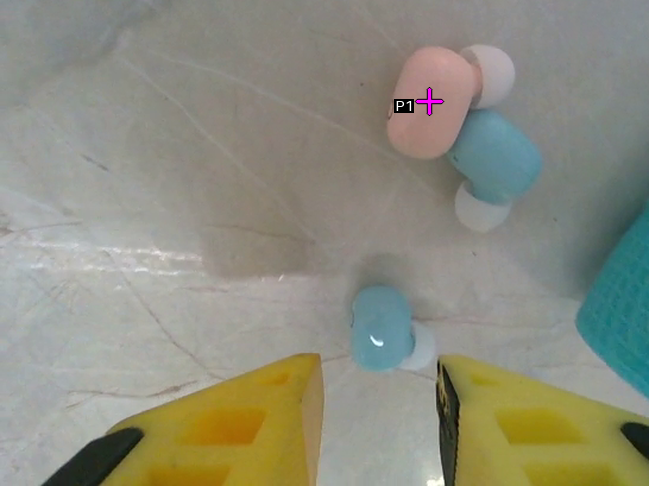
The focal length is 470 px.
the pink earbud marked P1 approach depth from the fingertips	18 millimeters
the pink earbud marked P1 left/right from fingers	right: 9 millimeters
